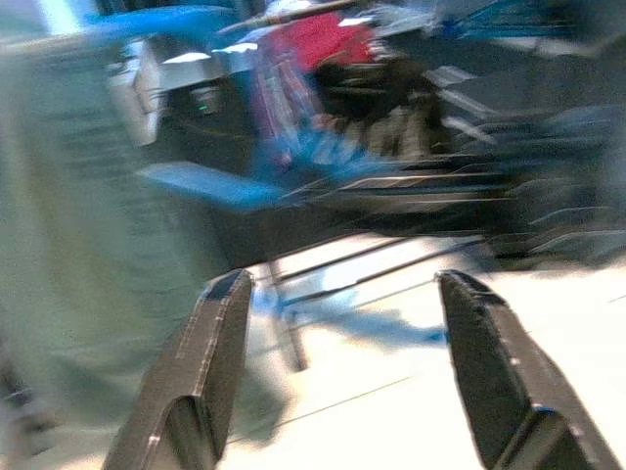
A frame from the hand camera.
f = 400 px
Looking through the camera, the point at (x=211, y=455) is about 8 centimetres away.
Along the camera's viewing axis, the point at (x=356, y=428) is 91 centimetres out.
Along the camera's viewing axis, the point at (x=338, y=398) is 97 centimetres out.
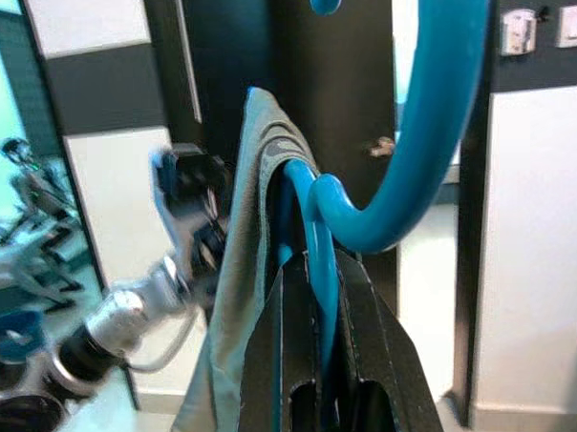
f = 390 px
Looking through the camera, the point at (x=200, y=169) is about 34 centimetres away.
Along the camera's viewing axis, the point at (x=489, y=311) is 101 centimetres out.
Along the camera's viewing axis, the point at (x=398, y=161) is 6 centimetres out.
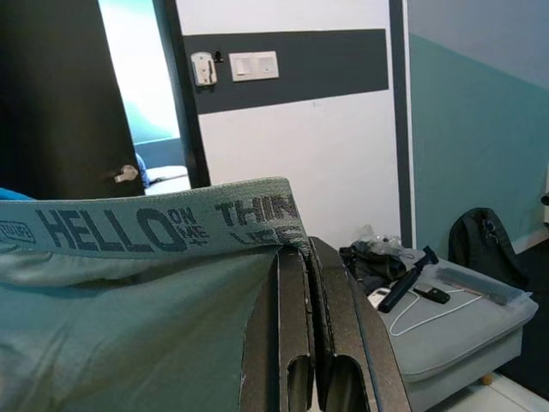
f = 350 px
Looking through the camera, the point at (x=130, y=181) is about 135 centimetres away.
Along the camera's viewing axis, the point at (x=81, y=234) is 13 centimetres out.
Along the camera's viewing axis, the point at (x=21, y=274) is 15 centimetres out.
